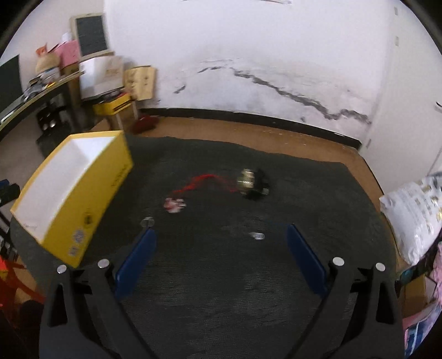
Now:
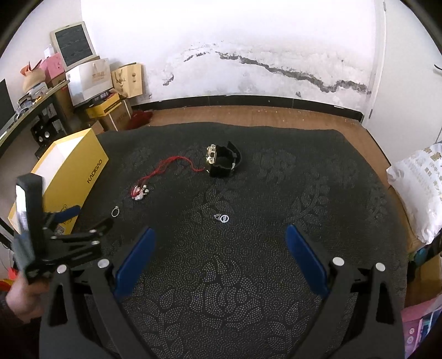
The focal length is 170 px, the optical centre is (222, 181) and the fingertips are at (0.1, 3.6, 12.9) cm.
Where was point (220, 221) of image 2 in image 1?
[257, 238]
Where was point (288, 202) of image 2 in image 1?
[307, 224]
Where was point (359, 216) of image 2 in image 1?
[359, 238]
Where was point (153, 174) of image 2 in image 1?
[186, 189]
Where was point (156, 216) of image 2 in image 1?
[194, 230]
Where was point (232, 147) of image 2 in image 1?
[262, 173]
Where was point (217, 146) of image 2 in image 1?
[253, 171]
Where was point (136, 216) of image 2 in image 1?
[171, 229]
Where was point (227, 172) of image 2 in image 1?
[260, 196]
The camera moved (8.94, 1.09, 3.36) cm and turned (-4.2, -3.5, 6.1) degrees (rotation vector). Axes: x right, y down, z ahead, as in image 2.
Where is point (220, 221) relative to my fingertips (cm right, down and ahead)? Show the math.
Match in image 1: (257, 238)
Lens distortion: small
Corrected for the turn = (257, 238) rotated by (4.2, 3.5, -6.1) degrees = (272, 221)
Shift in x = 272 - 220 = 52 px
Pixels from centre = 272 - 222 = 50 px
Depth = (focal length * move right - pixels from centre * move ahead) / shift = (170 * 8.94 - 50 * 3.36) / 52 = (1519.8 - 168) / 52 = 1351.8 / 52 = 26.0 cm
Right of the camera: about -0.2 cm
Down from the camera: about 6.3 cm
Offset = (right, down, depth) - fingertips = (-0.2, 6.3, 26.0) - (0.1, 3.6, 12.9) = (-0.3, 2.7, 13.1) cm
Would closing now pinch that exact spot? no
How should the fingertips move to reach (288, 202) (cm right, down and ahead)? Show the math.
Match in image 1: (307, 224)
Lens distortion: too large to triangulate
Depth: about 26.5 cm
Right of the camera: about 11.0 cm
Down from the camera: about 3.5 cm
Offset = (right, down, depth) - fingertips = (11.0, 3.5, 26.5) - (0.1, 3.6, 12.9) = (10.9, -0.1, 13.6) cm
Would closing now pinch that exact spot? no
